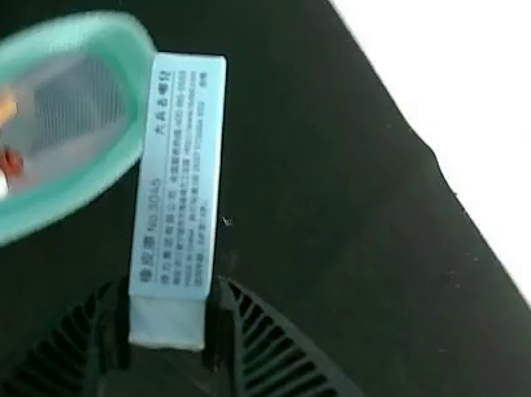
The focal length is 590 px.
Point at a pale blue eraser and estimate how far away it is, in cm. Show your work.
Location: (178, 173)
Edge pixels: (164, 348), (189, 54)
Span in pixels = √((189 − 164)² + (348 − 54)²) = 295 px
Real span ≈ 6.9 cm
Distance from the camera = focal length × real span / span in pixels = 590 × 6.9 / 295 = 13.8 cm
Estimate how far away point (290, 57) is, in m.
0.465
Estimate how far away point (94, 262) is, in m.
0.376
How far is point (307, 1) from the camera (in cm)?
48.9
